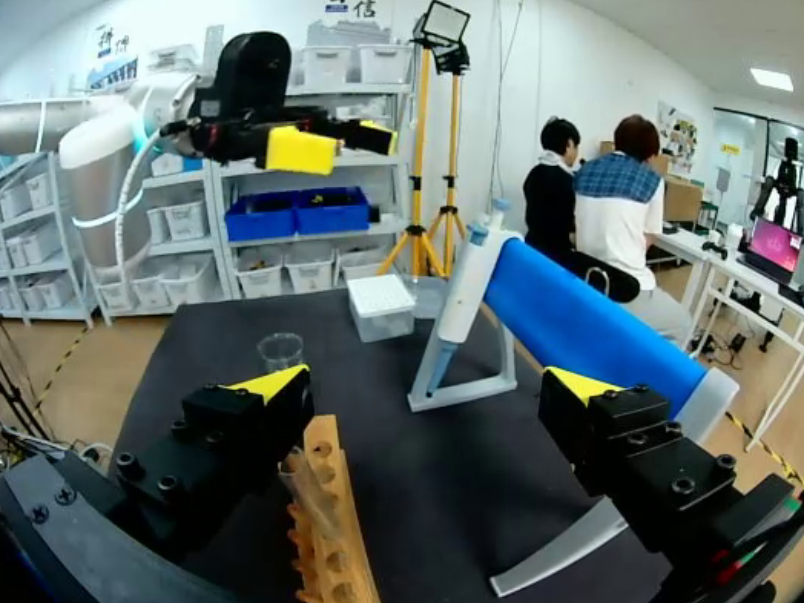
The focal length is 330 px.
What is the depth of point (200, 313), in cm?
59.1
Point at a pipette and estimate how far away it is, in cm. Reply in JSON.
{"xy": [459, 292], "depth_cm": 29.8}
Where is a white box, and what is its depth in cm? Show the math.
Pixel: (381, 307)
Edges: (352, 311), (414, 302)
Span in pixels = √((414 − 352)² + (311 − 302)²) = 63 px
Actual span ≈ 11.0 cm
Distance = focal length × actual span / span in pixels = 330 × 11.0 / 63 = 57.6 cm
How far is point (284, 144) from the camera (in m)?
0.169
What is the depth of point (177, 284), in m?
1.560
